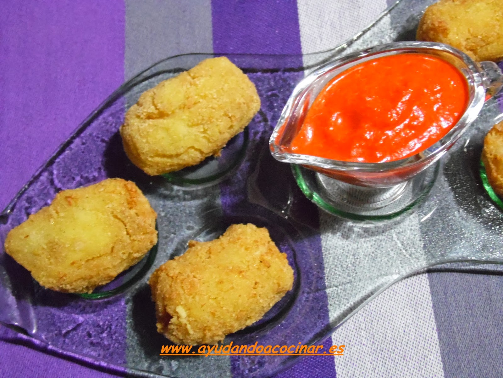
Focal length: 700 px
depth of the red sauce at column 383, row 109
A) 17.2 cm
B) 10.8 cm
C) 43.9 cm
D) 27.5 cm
D

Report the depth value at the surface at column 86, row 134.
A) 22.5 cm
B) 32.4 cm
B

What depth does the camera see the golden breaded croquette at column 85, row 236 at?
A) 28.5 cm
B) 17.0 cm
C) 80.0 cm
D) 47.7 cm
A

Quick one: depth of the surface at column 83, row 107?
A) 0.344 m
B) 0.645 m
A

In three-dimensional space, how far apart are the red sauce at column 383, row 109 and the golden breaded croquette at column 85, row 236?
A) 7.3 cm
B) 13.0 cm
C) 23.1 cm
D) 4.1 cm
B

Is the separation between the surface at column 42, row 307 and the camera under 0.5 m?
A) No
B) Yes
B

